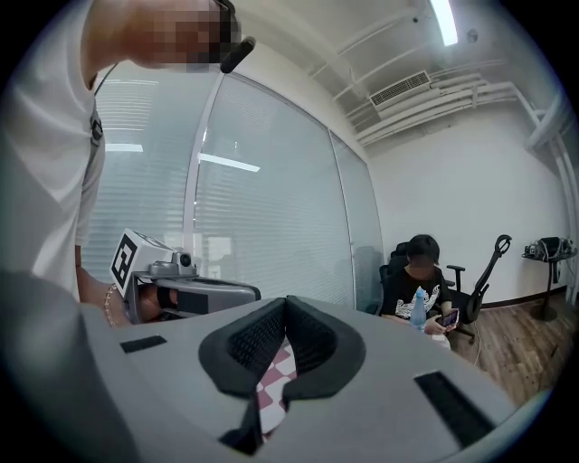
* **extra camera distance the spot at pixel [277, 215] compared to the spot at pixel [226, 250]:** 0.174 m
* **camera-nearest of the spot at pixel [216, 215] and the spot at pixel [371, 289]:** the spot at pixel [216, 215]
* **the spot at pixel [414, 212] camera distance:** 1.638 m
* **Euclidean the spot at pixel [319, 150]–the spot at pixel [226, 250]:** 1.053 m
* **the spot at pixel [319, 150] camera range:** 1.052 m
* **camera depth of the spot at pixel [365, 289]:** 1.171 m
